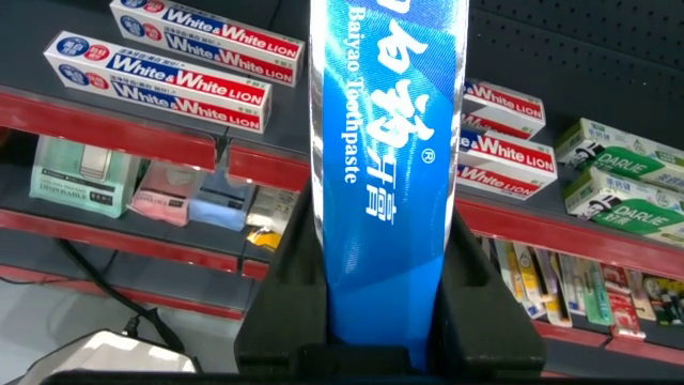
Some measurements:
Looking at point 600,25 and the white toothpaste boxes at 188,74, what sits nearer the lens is the white toothpaste boxes at 188,74.
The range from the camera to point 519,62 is 56.3 centimeters.
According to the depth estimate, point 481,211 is 40.5 centimeters from the camera.
